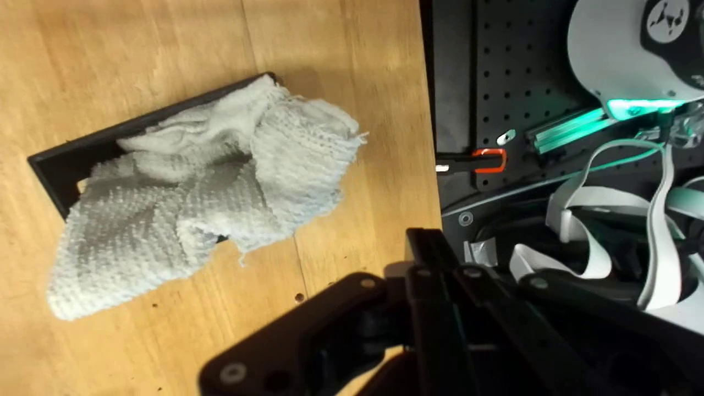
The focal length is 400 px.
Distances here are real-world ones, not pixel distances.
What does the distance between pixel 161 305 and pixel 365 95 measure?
0.271 m

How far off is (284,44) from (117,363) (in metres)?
0.337

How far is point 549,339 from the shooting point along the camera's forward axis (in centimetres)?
9.0

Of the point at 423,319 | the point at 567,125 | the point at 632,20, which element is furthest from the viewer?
the point at 567,125

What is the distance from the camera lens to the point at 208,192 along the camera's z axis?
218mm

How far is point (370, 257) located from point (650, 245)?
0.840 ft

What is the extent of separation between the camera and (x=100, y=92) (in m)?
0.324

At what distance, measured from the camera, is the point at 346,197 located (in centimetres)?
37.5

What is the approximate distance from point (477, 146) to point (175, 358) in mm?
398

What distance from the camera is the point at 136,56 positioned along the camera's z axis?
0.321 meters

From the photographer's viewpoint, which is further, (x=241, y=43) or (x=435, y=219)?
(x=435, y=219)

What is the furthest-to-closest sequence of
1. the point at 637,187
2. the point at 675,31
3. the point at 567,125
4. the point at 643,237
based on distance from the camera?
the point at 637,187 > the point at 567,125 > the point at 643,237 > the point at 675,31

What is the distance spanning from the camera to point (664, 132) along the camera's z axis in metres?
0.437

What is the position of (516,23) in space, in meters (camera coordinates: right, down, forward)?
(0.181, -0.196, 0.449)

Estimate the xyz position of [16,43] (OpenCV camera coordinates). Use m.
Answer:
(-0.257, -0.119, 0.307)

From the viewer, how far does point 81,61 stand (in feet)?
1.037

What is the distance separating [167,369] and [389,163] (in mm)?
296

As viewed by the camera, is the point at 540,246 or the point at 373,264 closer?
the point at 373,264

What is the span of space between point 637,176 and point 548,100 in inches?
6.27

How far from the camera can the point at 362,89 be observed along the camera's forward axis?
1.155 feet

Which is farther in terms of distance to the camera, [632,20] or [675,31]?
[632,20]

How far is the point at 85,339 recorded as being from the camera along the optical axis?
378 mm

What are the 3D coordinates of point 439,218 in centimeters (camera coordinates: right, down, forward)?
(8.3, 1.7, 39.3)
